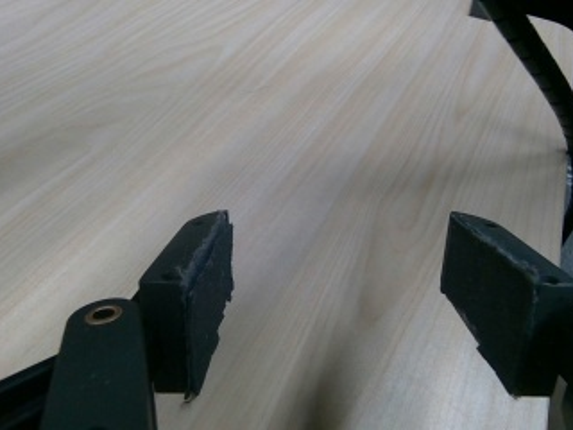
| the point at (335, 307) observed depth | 16 centimetres |
| depth to the point at (239, 176) | 20 centimetres |
| the point at (210, 278) or the point at (446, 49) in front | The point at (210, 278) |
| depth of the point at (350, 131) | 23 centimetres |
| further back: the point at (480, 144) or the point at (77, 389) | The point at (480, 144) |
| est. distance the point at (446, 49) to the point at (239, 176) | 21 centimetres |
